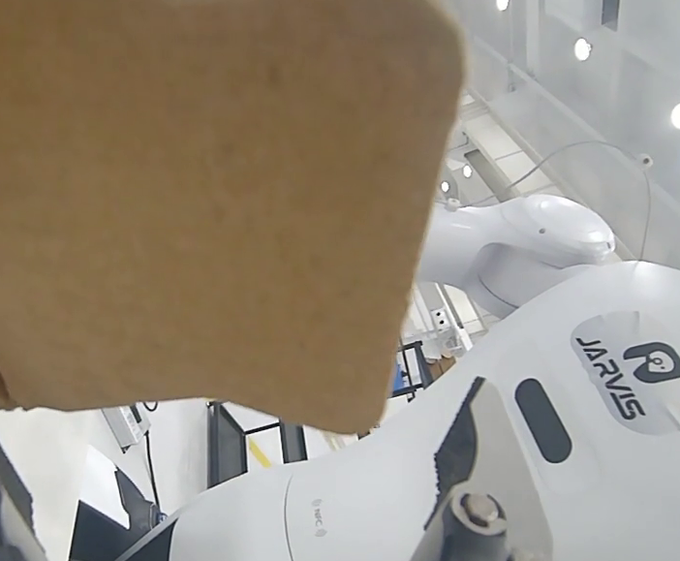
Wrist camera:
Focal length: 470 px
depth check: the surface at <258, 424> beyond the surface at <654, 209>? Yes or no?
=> No
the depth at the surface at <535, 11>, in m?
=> Estimated at 5.14 m.
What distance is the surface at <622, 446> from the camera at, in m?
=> The camera is 0.32 m from the surface at <622, 446>.
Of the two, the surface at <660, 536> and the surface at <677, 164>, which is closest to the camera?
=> The surface at <660, 536> is nearer the lens.
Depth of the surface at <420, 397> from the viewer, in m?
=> I'd say 0.48 m.
